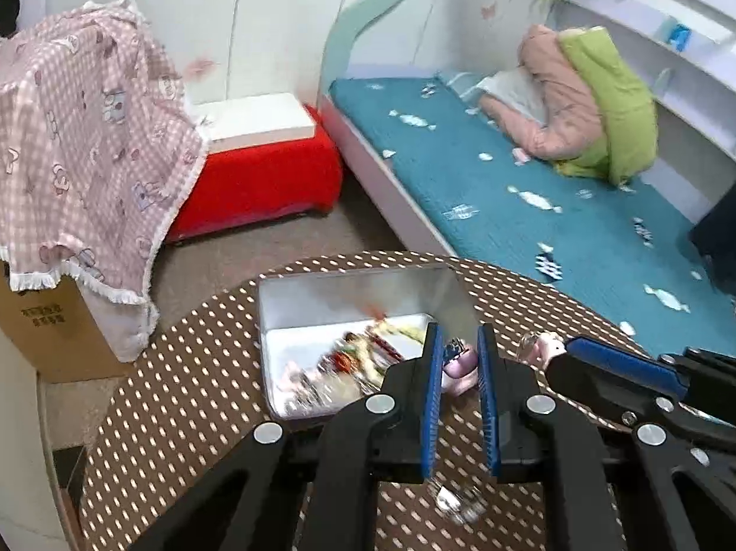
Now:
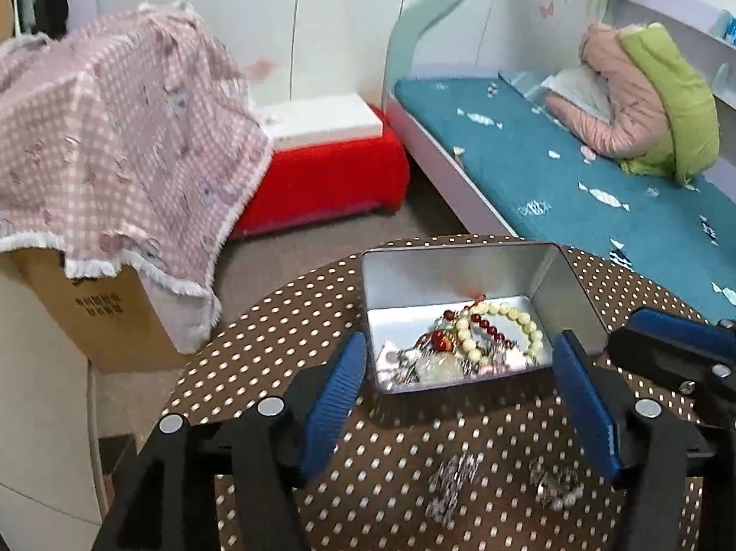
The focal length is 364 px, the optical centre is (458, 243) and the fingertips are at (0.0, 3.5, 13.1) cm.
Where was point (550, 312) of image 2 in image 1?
[452, 328]
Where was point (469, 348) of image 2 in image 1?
[368, 368]
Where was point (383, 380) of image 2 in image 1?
[287, 399]
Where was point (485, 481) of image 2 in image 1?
[386, 496]
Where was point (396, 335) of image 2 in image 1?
[297, 356]
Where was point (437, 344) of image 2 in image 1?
[337, 364]
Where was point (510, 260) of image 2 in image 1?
[409, 281]
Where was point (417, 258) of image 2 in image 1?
[316, 282]
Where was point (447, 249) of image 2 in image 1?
[345, 273]
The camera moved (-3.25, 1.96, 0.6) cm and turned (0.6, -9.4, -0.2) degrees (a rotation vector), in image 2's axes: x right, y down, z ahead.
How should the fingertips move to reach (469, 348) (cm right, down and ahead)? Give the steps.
In image 1: (368, 368)
Lens distortion: too large to triangulate
Estimated depth: about 24.8 cm
Right of the camera: about 0.8 cm
Down from the camera: about 7.4 cm
Offset = (right, down, depth) - fingertips = (0.8, 7.4, 24.8) - (0.0, 3.5, 13.1) = (0.8, 3.9, 11.7) cm
Would the fingertips close on that exact spot? no
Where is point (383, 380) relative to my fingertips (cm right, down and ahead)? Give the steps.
In image 1: (287, 399)
Lens distortion: too large to triangulate
Estimated depth: about 22.1 cm
Right of the camera: about -4.9 cm
Down from the camera: about 8.9 cm
Offset = (right, down, depth) - fingertips = (-4.9, 8.9, 22.1) - (0.0, 3.5, 13.1) = (-4.9, 5.4, 9.0) cm
Would the fingertips close on that exact spot? no
